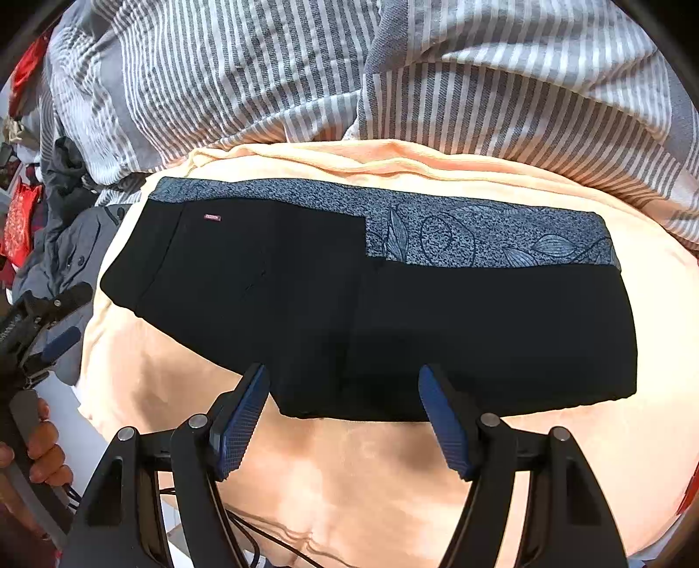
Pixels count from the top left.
Which object lies further away from the lens, the spot at x=274, y=114 or the spot at x=295, y=281?
1: the spot at x=295, y=281
2: the spot at x=274, y=114
Answer: 2
From the camera, how far is the spot at x=436, y=120?
1: 22.2 cm
2: 15.4 cm
Answer: 1
The spot at x=446, y=150 nearer to the lens than the spot at x=263, y=340?
1: Yes
2: No
Answer: 2
distance from the spot at x=274, y=114 to the spot at x=436, y=120?
1: 85.6 cm
2: 18.0 cm
3: 39.3 cm
4: 8.3 cm
Answer: 2
Range to the spot at x=533, y=243?
1: 17.3 cm
2: 81.7 cm
3: 37.6 cm
4: 177.7 cm
Answer: 1
Camera distance of the spot at x=457, y=118?
1: 11.4 cm
2: 39.0 cm
3: 21.1 cm
Answer: 3
